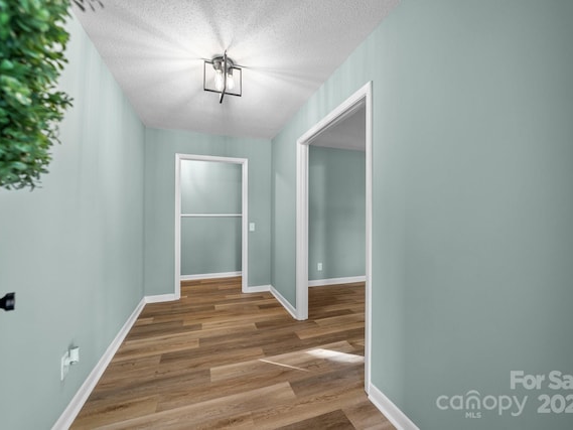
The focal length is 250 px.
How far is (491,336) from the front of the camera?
93 cm

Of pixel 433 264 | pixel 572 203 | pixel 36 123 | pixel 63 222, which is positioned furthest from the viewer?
pixel 63 222

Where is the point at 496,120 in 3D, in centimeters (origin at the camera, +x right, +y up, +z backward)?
(79, 36, -91)

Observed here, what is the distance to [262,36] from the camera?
1638 mm

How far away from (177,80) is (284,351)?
2.55 metres

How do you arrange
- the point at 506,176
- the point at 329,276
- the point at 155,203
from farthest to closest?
the point at 329,276, the point at 155,203, the point at 506,176

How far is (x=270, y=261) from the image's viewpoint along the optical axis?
12.9 ft

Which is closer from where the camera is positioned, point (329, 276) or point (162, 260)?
point (162, 260)

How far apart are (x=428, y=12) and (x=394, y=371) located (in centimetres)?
191

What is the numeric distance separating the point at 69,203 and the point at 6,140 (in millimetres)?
1128

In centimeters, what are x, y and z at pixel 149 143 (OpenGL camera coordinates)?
(-184, 96, -336)

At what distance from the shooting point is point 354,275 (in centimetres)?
438

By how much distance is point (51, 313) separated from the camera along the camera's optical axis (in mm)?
1265

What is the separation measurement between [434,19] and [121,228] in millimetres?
2788

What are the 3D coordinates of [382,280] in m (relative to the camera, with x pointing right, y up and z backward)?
(0.59, -0.41, -1.51)

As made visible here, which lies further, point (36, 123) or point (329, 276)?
point (329, 276)

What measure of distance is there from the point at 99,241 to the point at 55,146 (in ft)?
2.63

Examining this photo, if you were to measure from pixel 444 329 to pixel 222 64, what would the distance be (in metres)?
2.22

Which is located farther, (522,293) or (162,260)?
(162,260)

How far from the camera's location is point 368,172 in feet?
5.42

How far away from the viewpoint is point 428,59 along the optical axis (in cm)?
120

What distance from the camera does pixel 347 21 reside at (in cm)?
150

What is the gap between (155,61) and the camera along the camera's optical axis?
1.92m
